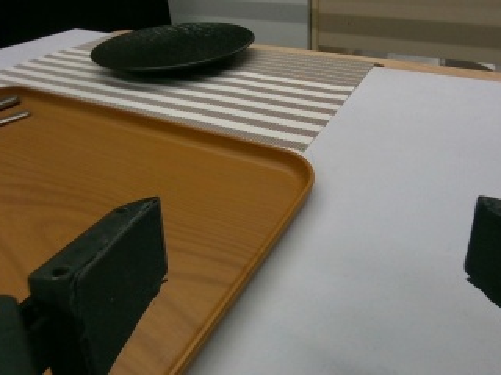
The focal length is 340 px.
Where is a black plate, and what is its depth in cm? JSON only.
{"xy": [160, 49], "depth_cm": 46.8}
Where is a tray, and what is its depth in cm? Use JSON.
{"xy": [86, 158], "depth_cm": 26.1}
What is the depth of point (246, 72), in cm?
40.7
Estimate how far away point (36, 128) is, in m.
0.30
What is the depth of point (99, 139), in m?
0.28
